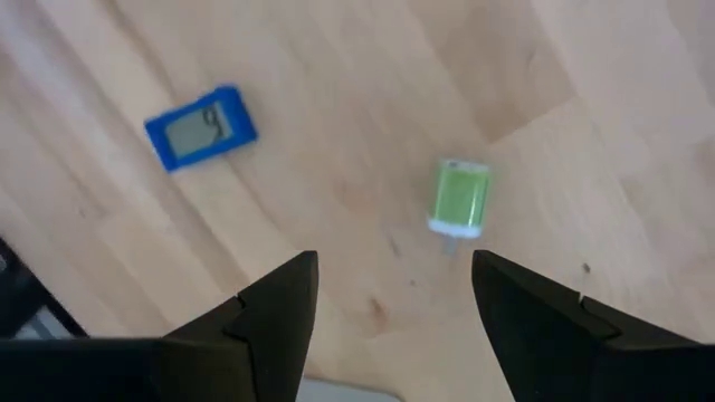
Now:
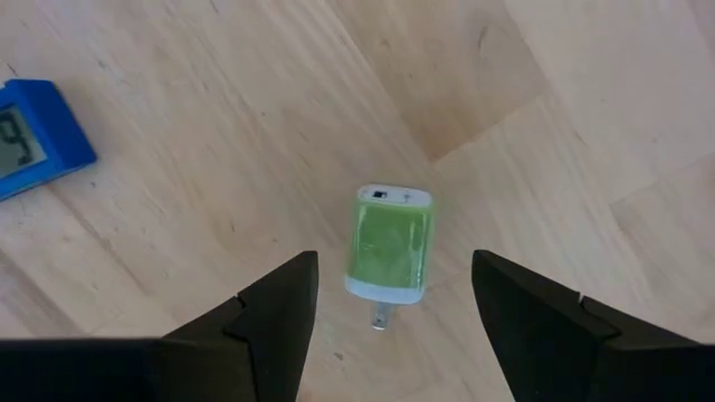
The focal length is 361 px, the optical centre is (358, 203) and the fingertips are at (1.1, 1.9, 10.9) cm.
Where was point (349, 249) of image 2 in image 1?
[432, 199]
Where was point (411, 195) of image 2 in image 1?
[474, 167]
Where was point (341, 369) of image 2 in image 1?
[414, 292]
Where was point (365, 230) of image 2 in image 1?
[444, 187]
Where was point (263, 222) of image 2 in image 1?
[367, 182]
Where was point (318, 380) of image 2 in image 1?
[395, 301]
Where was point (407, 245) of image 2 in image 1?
[471, 198]
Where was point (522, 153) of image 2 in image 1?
[554, 140]
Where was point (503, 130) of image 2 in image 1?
[541, 123]
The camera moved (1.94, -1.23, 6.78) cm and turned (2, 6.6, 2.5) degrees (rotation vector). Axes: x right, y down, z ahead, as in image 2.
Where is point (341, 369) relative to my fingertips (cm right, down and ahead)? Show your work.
Match in image 1: (414, 292)
Lens distortion: small
Without the rotation = (414, 292) rotated by (-2, -6.6, -2.5) degrees = (376, 303)
Parallax in y = 303 - 369 = -66 px
Pixels from centre = 303 - 203 = 100 px
Depth = (focal length * move down - pixels from centre * move ahead) / parallax = (361 * (-1.23) - 100 * 6.78) / (-66) = (-444.03 - 678) / (-66) = -1122.03 / (-66) = 17.0 cm
Right of the camera = (x - centre x) * depth / focal length = (341 - 358) * 17.0 / 361 = -0.8 cm
Down from the camera = (y - centre y) * depth / focal length = (369 - 203) * 17.0 / 361 = 7.8 cm
Offset = (right, down, depth) - fingertips = (-0.8, 7.8, 17.0) - (1.1, 1.9, 10.9) = (-1.9, 5.9, 6.1) cm
If I closed now, would that point be between the fingertips? no
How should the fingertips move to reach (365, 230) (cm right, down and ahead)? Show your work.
Match in image 1: (444, 187)
Lens distortion: small
Without the rotation = (444, 187) rotated by (-2, -6.6, -2.5) degrees = (400, 197)
Parallax in x = 400 - 365 = 35 px
Pixels from centre = 400 - 358 = 42 px
Depth = (focal length * move right - pixels from centre * move ahead) / parallax = (361 * 1.94 - 42 * 6.78) / 35 = (700.34 - 284.76) / 35 = 415.58 / 35 = 11.9 cm
Right of the camera = (x - centre x) * depth / focal length = (365 - 358) * 11.9 / 361 = 0.2 cm
Down from the camera = (y - centre y) * depth / focal length = (230 - 203) * 11.9 / 361 = 0.9 cm
Offset = (right, down, depth) - fingertips = (0.2, 0.9, 11.9) - (1.1, 1.9, 10.9) = (-0.9, -1.0, 1.0) cm
If I closed now, would that point be between the fingertips? maybe
